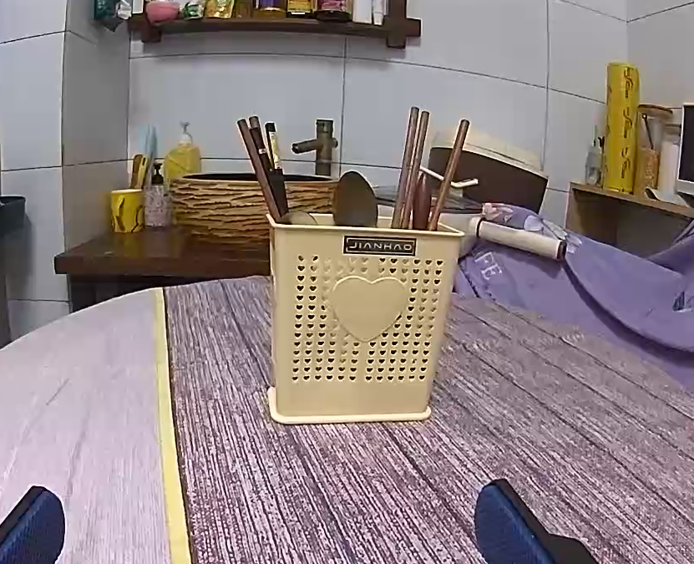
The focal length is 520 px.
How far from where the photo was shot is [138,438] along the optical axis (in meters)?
0.339

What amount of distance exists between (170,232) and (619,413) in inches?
40.63

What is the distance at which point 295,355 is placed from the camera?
14.73 inches

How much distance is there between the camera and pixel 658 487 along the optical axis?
32.1 cm

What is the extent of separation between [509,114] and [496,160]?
0.318 metres

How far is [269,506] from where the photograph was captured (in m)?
0.286

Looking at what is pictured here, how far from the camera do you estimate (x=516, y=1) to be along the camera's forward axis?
128.8 centimetres

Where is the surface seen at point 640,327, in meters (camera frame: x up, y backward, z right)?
(-0.065, -0.793, 0.520)

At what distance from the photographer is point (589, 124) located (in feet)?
4.567

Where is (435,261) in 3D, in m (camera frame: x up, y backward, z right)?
(0.015, -0.374, 0.065)

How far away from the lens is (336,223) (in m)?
0.414

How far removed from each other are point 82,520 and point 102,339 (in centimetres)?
28.9

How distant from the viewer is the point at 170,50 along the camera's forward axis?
1.258 m

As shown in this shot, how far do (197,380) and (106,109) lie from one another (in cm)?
98.1

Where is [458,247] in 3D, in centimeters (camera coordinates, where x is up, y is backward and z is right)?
(2.6, -37.5, 8.3)

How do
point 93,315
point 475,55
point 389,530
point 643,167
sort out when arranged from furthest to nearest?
1. point 475,55
2. point 643,167
3. point 93,315
4. point 389,530

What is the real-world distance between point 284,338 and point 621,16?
160.7 cm

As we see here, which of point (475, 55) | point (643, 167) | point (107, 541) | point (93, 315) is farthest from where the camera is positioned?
point (475, 55)

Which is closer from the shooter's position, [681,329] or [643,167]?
[681,329]

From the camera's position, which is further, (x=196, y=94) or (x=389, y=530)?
(x=196, y=94)

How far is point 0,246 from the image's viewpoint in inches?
36.98

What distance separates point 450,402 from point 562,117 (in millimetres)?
1247

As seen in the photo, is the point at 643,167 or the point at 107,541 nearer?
the point at 107,541
